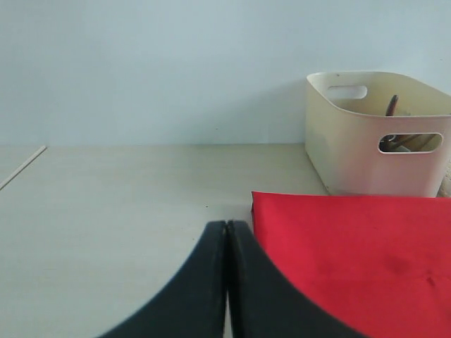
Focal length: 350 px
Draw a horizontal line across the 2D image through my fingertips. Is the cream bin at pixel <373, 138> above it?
yes
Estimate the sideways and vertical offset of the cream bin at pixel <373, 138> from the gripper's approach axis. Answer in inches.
right 7.2in; down 2.4in
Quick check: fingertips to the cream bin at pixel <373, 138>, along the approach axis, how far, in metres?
around 0.308m
